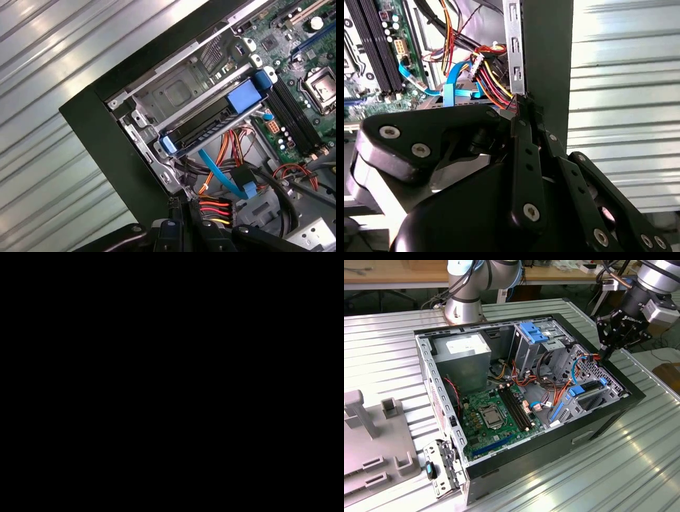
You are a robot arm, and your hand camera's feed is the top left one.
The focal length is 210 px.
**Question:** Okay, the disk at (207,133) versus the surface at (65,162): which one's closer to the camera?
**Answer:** disk at (207,133)

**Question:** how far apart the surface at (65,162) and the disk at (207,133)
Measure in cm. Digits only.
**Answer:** 27.3

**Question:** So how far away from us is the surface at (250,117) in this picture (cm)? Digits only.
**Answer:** 34.5

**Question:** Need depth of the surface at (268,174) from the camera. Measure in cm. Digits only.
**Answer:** 28.8

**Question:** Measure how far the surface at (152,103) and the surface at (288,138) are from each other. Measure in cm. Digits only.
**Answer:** 22.6

